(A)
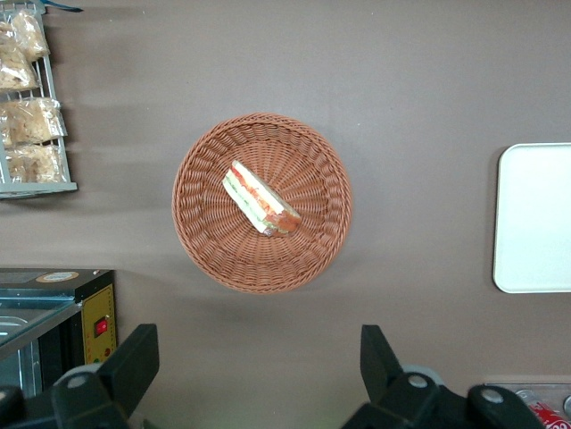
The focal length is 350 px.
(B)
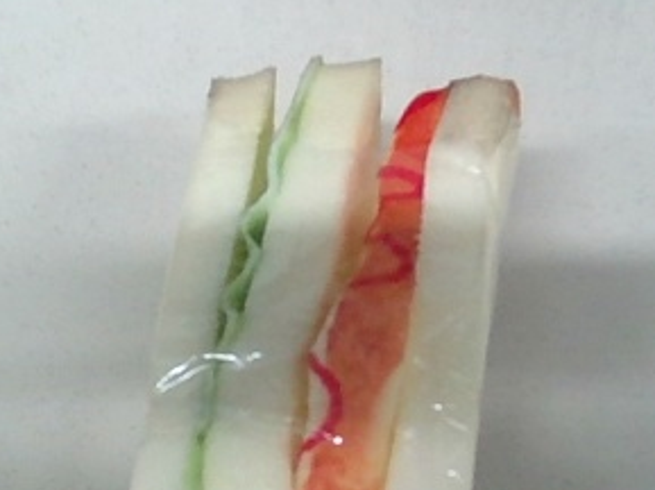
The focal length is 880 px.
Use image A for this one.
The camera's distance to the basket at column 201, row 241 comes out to 59.5 centimeters.
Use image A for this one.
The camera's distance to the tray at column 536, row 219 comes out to 61.0 centimeters.
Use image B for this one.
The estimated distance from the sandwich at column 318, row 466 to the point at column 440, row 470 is 1.5 centimeters.
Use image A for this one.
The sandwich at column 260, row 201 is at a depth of 50.6 centimeters.
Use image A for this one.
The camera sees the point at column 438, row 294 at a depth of 63.1 centimeters.
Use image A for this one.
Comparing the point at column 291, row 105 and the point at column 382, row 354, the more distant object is the point at column 291, row 105.
